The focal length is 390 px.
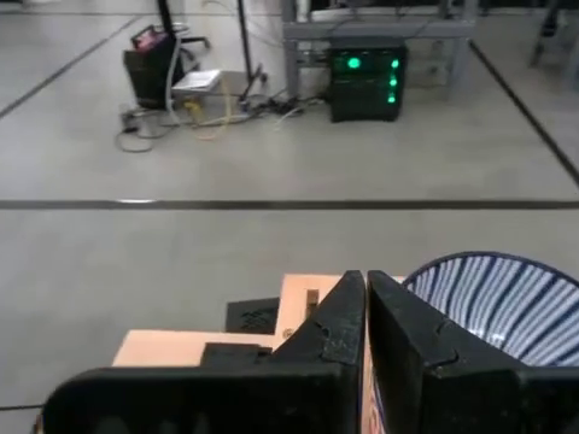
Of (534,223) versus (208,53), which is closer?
(534,223)

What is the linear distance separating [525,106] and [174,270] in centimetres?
242.5

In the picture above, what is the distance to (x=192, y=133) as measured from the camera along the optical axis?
2.329 meters

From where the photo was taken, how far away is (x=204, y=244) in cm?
164.6

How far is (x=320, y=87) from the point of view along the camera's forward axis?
2.292 metres

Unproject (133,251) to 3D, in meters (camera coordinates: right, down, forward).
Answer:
(-0.621, 0.139, 1.632)

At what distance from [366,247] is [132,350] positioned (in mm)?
1216

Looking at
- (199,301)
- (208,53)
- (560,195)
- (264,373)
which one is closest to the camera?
(264,373)

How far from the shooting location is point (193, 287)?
4.804ft

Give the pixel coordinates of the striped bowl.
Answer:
[519, 308]

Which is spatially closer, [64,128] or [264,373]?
[264,373]

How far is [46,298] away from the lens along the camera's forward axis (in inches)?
57.82

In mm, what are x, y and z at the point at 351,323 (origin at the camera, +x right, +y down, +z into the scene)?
(12, 20, 71)

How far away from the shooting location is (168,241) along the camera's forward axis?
5.462ft

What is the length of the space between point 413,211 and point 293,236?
558 mm

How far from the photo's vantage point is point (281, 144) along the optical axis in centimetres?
219.4

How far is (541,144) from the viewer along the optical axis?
2.128 m

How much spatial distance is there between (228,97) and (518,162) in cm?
166.6
